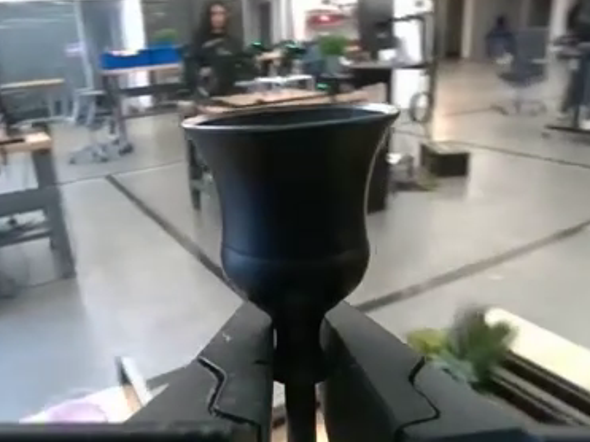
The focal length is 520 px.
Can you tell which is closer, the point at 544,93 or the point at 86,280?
the point at 86,280

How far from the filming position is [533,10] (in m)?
5.574

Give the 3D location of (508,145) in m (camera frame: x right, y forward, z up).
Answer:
(2.137, 5.430, 0.758)

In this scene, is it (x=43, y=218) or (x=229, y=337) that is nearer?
(x=229, y=337)

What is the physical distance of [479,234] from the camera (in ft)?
11.347

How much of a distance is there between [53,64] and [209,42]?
5.984 ft

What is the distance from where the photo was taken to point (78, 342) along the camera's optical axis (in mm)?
2338

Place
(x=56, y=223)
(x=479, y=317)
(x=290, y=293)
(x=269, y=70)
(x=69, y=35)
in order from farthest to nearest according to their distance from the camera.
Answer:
(x=69, y=35) > (x=269, y=70) > (x=56, y=223) > (x=479, y=317) > (x=290, y=293)

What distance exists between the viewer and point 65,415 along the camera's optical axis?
39.6 centimetres

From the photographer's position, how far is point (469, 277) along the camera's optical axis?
288.6cm

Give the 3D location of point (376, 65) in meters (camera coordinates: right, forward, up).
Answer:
(0.598, 3.993, 1.165)

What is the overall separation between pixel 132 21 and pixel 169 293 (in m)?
3.229

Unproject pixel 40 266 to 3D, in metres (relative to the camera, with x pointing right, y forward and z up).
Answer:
(-1.567, 3.034, -0.278)

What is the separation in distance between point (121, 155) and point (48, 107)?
1.057 metres

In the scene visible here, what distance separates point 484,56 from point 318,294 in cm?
624.0

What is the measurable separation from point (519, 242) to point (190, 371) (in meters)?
3.520

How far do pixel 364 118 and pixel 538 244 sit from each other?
3.524m

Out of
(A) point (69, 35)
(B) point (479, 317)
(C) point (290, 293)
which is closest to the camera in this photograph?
(C) point (290, 293)

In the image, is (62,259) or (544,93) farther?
(544,93)

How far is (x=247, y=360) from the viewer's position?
0.075m

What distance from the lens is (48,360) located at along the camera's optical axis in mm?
2205

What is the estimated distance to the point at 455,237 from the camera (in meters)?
3.415

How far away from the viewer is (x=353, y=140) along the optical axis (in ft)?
0.250
